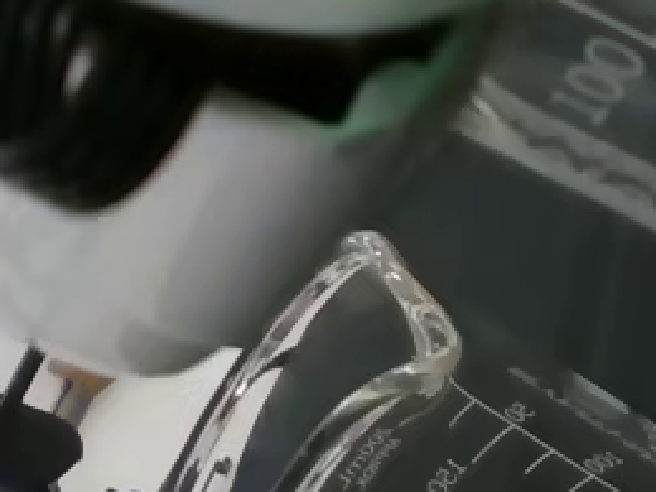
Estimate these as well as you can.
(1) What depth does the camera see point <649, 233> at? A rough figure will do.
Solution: 39 cm
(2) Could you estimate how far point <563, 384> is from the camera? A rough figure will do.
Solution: 25 cm
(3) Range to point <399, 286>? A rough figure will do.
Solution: 23 cm
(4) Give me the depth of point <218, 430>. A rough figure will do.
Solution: 24 cm
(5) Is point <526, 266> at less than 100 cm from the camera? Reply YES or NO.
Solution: YES
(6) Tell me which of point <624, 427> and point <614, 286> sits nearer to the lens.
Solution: point <624, 427>
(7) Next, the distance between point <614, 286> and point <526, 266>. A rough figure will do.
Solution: 6 cm
